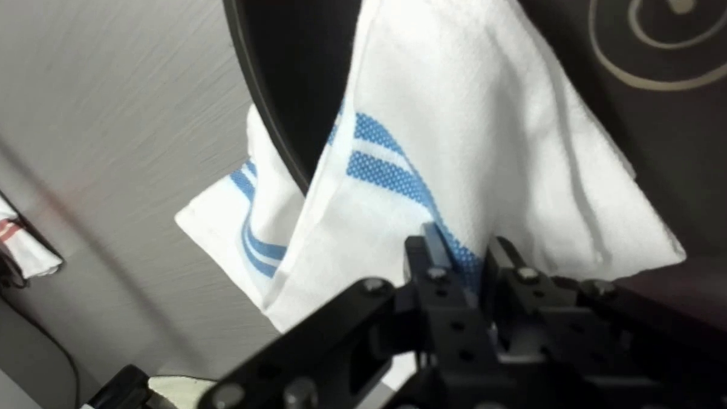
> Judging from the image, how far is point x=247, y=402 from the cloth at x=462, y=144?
approximately 0.099 meters
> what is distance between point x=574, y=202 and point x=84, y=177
approximately 0.507 meters
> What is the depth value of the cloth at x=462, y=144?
approximately 0.144 meters
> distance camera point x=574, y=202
approximately 0.160 meters
